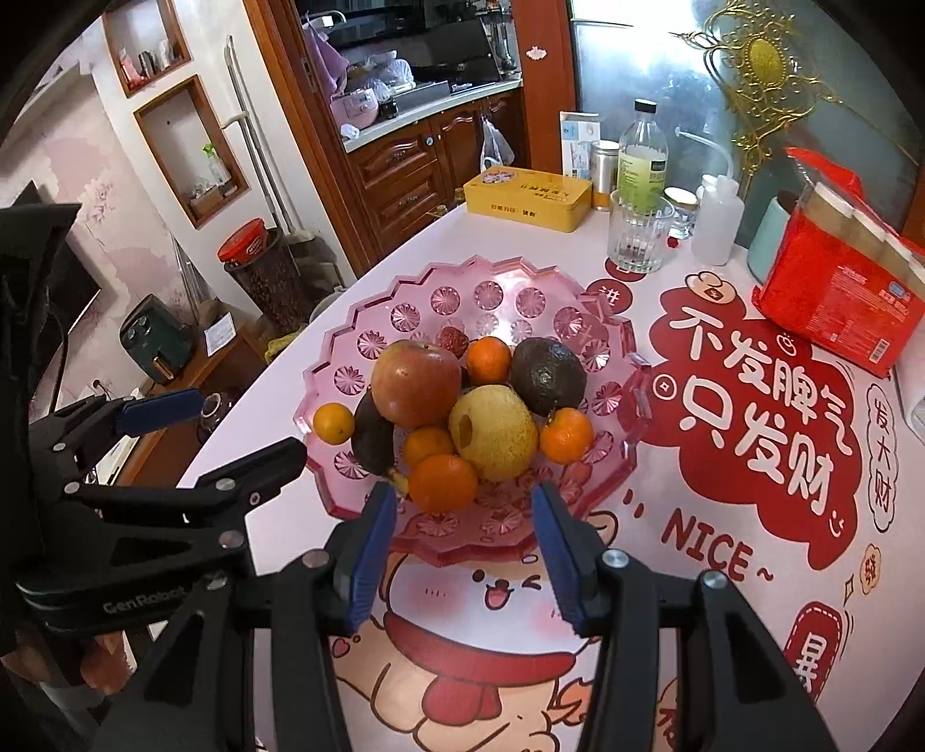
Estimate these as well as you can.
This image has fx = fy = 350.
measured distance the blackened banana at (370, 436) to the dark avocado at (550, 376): 0.141 meters
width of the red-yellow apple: 0.065 meters
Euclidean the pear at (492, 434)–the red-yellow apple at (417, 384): 0.063 meters
